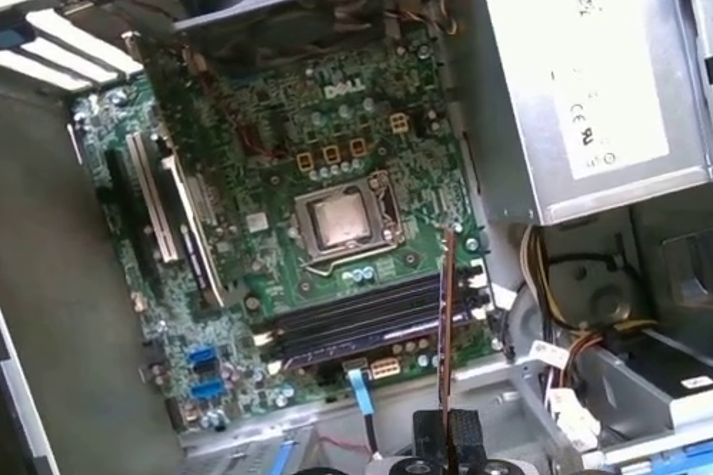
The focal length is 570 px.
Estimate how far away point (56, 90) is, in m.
0.359
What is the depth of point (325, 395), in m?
0.401
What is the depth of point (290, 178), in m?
0.381
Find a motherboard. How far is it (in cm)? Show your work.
Position in the image: (280, 202)
Endpoints: (116, 250), (462, 161)
Apparent size = √((462 − 116)² + (250 − 161)²) = 357 px
Real size ≈ 24.4 cm
Distance from the camera = focal length × real size ÷ apparent size = 570 × 24.4 ÷ 357 = 39.0 cm
